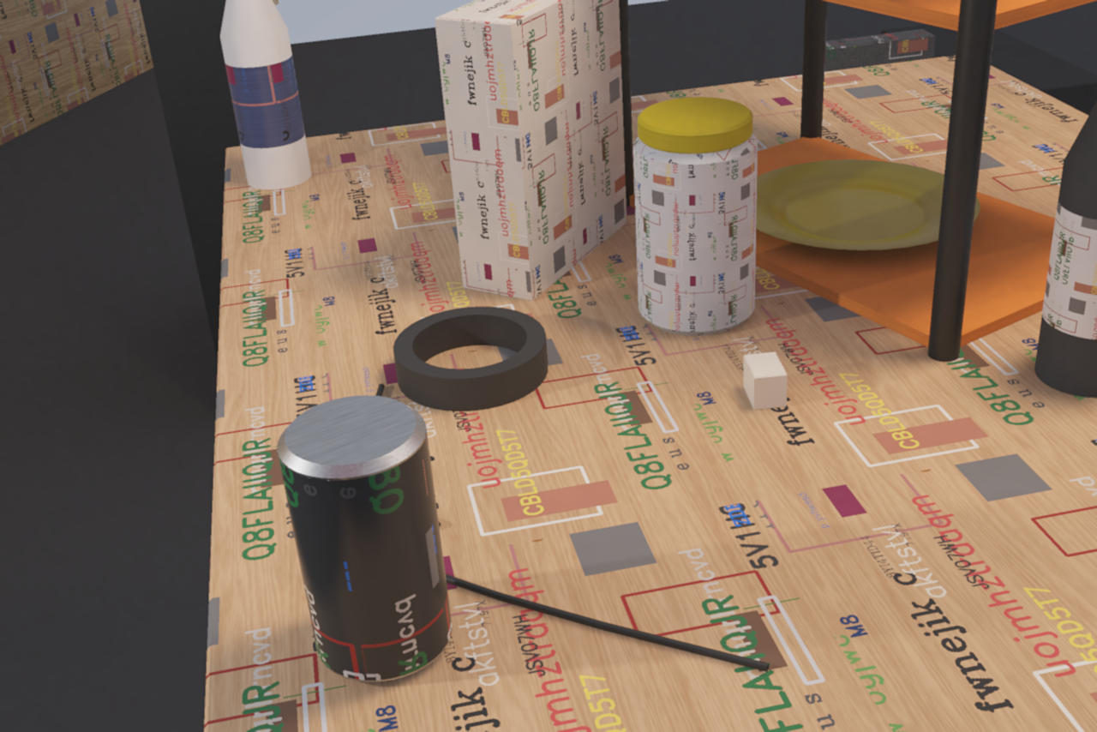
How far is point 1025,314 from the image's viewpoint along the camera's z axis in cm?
86.5

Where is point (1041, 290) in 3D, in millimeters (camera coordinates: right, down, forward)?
(343, -53, 883)

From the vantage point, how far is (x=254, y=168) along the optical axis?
117.3 cm

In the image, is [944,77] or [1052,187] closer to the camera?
[1052,187]

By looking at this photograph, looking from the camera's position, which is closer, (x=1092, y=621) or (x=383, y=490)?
(x=383, y=490)

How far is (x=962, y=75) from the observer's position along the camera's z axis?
2.406 ft

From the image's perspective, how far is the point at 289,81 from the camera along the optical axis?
3.761 ft

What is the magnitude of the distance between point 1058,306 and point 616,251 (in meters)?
0.355

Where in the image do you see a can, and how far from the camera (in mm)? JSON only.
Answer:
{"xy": [367, 536], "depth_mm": 549}

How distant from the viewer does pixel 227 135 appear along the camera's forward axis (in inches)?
89.54

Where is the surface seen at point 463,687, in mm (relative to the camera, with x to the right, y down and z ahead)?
(-39, 149, 588)

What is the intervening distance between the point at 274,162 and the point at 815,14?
1.660ft

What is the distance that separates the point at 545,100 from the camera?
898mm

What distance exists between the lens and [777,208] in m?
1.022

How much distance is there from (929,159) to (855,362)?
38.8 cm

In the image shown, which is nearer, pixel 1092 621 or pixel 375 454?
pixel 375 454

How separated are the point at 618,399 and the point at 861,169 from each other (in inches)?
15.46

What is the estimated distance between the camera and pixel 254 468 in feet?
2.503
